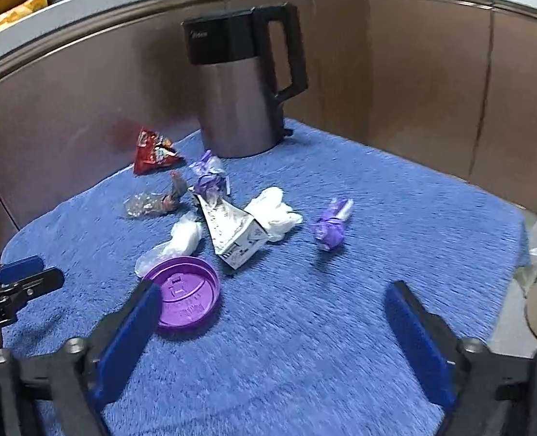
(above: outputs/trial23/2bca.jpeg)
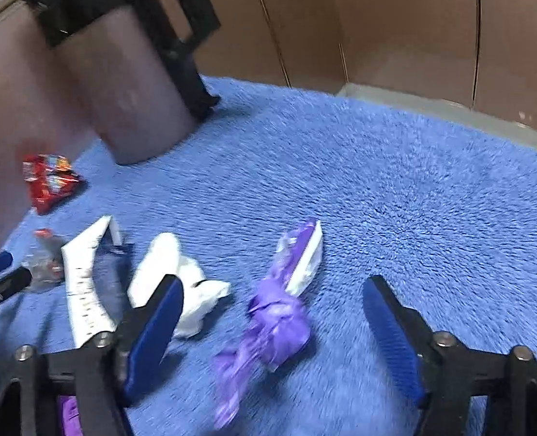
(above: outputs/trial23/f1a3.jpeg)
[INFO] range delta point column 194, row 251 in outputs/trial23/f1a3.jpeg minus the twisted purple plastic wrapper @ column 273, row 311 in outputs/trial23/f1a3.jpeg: 76 mm
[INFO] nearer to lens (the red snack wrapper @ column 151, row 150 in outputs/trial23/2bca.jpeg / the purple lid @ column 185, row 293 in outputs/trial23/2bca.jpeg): The purple lid
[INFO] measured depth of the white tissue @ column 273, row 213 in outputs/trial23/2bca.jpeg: 323 mm
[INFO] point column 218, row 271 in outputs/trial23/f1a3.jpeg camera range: 196 mm
